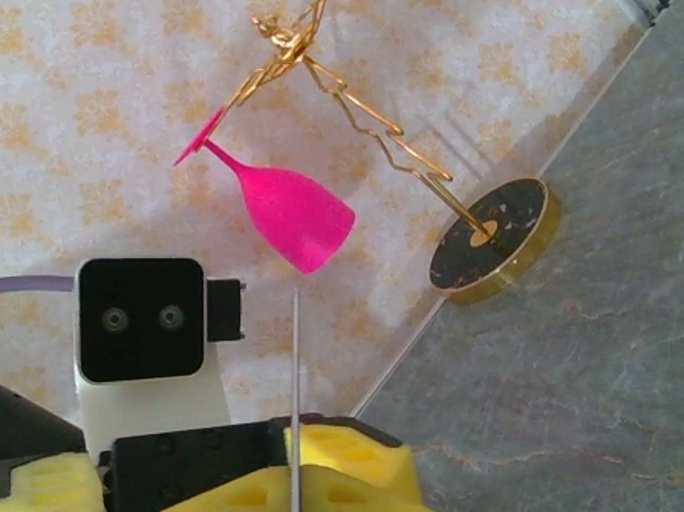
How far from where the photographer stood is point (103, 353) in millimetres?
190

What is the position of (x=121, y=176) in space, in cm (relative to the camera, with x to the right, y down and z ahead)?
(-23.8, -8.6, 63.2)

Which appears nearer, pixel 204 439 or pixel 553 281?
pixel 204 439

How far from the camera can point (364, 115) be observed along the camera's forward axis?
2.304ft

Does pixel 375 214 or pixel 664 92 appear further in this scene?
pixel 375 214

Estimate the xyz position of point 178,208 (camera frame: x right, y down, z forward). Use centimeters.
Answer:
(-18.2, -5.3, 65.3)

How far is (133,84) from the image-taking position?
2.055 ft

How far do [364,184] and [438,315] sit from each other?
0.593 ft

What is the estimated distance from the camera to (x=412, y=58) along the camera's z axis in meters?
0.715

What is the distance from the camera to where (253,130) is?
26.35 inches

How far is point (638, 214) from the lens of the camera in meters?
0.506

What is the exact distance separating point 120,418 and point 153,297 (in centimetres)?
4.2

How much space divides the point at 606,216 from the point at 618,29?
0.379 metres

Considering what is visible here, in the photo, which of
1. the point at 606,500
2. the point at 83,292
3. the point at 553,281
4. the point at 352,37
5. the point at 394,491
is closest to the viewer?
the point at 394,491

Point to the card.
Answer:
[296,369]

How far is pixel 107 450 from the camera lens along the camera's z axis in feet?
0.617

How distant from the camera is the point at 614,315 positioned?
450mm

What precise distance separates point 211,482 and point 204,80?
1.783 feet
